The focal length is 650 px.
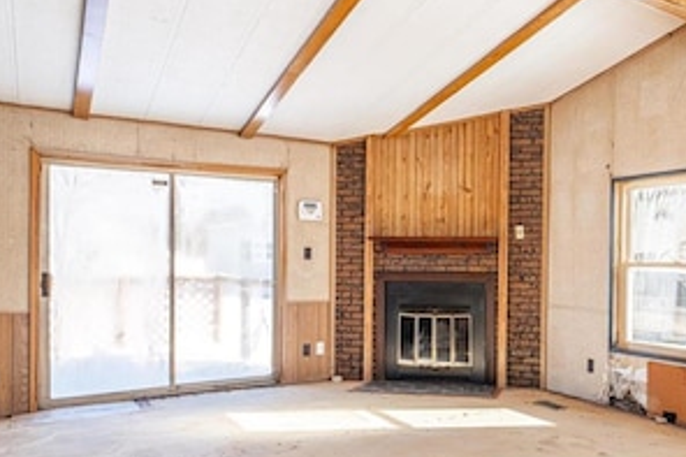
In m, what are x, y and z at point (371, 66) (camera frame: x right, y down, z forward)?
(0.26, -1.21, 5.02)

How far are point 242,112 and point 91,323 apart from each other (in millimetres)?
2235

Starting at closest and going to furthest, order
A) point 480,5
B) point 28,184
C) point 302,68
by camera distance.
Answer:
point 480,5 < point 302,68 < point 28,184

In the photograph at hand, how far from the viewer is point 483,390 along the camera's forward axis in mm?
6045

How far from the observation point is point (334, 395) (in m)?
6.13

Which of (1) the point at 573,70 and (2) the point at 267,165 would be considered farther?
(2) the point at 267,165

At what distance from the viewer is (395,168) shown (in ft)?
22.1

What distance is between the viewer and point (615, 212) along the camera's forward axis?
17.4ft

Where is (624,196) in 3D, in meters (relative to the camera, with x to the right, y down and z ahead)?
(2.46, -0.29, 5.29)

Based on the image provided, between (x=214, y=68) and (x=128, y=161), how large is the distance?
156cm

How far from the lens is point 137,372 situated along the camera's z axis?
6299 mm

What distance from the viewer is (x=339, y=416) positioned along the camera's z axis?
535 cm

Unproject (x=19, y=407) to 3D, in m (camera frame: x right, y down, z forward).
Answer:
(-2.52, 1.47, 5.85)

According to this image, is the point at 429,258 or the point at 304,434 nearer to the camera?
the point at 304,434

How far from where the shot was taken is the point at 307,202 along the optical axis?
6.85 meters

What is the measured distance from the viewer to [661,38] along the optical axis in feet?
16.0

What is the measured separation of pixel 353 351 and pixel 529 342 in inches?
72.9

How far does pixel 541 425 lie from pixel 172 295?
3.54m

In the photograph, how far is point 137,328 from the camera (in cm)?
627

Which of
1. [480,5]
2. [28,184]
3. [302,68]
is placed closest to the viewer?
[480,5]

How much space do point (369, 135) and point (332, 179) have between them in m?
0.62

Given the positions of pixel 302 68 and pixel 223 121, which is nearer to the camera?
pixel 302 68

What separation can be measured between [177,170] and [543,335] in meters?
3.76
